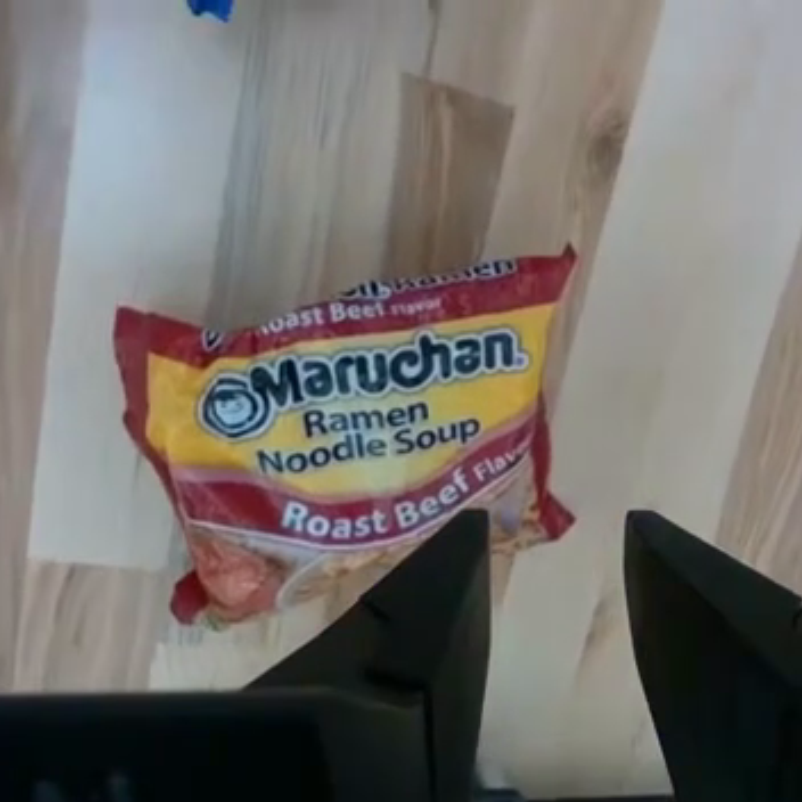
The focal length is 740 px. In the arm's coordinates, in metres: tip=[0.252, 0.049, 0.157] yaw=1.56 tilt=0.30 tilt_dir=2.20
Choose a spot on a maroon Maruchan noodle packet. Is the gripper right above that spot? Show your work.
Maroon Maruchan noodle packet: pixel (349, 434)
Where the gripper would land: (430, 417)
Gap right in the picture ≈ -0.024 m
Gap up in the picture ≈ -0.003 m
Picture right, in the arm's axes = (cos(yaw), sin(yaw)) = (cos(1.56), sin(1.56)) = (0.011, 1.000)
Picture up, in the arm's axes = (-sin(yaw), cos(yaw)) = (-1.000, 0.011)
Move = gap right · picture right + gap up · picture up = -0.024 · (0.011, 1.000) + (-0.003) · (-1.000, 0.011) = (0.003, -0.024) m
Target = tip + move = (0.252, 0.049) + (0.003, -0.024) = (0.255, 0.025) m
Distance to move = √(0.003² + (-0.024)²) = 0.024 m
Lined up (within 0.02 m)? 0.024 ≥ 0.02, so no
